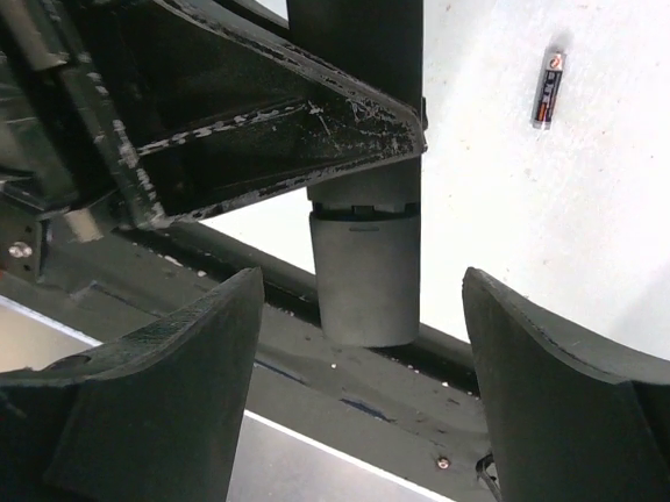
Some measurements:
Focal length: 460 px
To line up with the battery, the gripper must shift right.
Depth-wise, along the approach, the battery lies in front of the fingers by 5.6 in.
